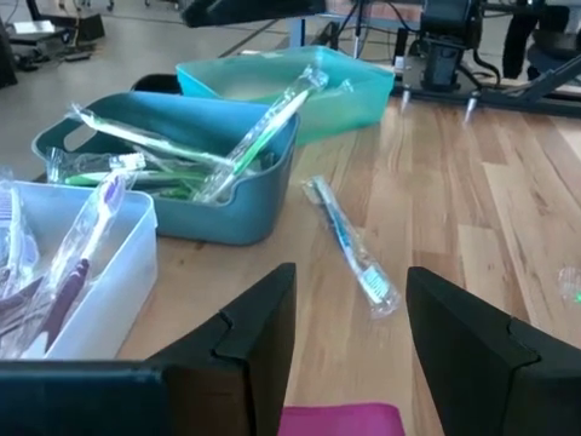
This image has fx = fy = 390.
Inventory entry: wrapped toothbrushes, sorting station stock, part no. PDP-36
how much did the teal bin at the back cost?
Can't tell, the photo doesn't show a price for it.
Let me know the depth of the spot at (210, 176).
36.9 centimetres
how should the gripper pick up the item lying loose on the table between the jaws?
Close gently across the middle of the handle so it grips the stick and not just the loose plastic wrapper.
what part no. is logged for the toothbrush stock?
It's logged as PDP-36.
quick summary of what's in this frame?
A black gripper is over a wood-look tabletop with a wrapped blue and white toothbrush lying on it, and plastic bins holding more wrapped toothbrushes to the left.
